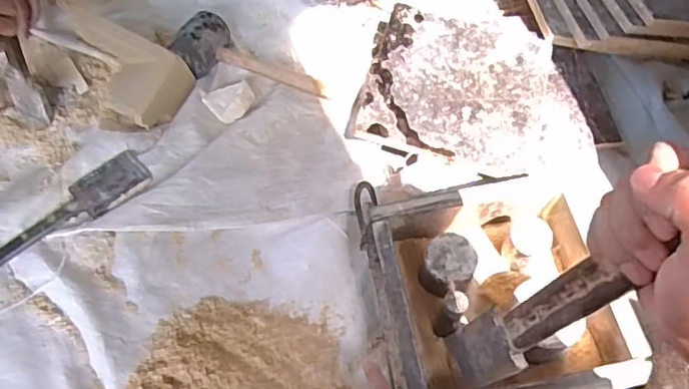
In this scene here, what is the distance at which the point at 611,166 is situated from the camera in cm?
79.5

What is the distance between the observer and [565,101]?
829mm

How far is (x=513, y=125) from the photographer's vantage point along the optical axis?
2.598 feet

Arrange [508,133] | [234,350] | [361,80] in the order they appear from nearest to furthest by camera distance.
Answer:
[234,350], [508,133], [361,80]

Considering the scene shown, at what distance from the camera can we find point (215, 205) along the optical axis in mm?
764

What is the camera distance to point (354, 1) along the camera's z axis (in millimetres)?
981

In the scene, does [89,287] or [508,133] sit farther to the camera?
[508,133]

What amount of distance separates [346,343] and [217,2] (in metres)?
0.61

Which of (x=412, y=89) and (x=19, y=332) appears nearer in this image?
(x=19, y=332)

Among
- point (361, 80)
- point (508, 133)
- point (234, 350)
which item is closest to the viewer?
point (234, 350)

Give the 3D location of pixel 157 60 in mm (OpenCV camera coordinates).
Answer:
(-253, -181, 779)

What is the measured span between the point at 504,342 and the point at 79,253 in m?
0.54

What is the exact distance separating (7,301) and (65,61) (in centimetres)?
37.3

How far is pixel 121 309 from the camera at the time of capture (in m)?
0.70

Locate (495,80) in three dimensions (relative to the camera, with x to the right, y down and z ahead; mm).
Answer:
(215, -162, 819)

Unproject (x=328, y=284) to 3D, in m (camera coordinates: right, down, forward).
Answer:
(-0.020, 0.114, 0.733)

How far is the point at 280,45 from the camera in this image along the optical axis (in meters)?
0.93

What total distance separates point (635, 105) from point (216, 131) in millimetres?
617

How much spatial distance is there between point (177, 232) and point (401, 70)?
1.238 ft

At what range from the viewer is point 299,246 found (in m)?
0.75

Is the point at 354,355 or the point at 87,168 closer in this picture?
the point at 354,355

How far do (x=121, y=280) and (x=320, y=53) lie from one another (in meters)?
0.46

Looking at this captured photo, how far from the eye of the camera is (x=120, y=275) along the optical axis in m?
0.72
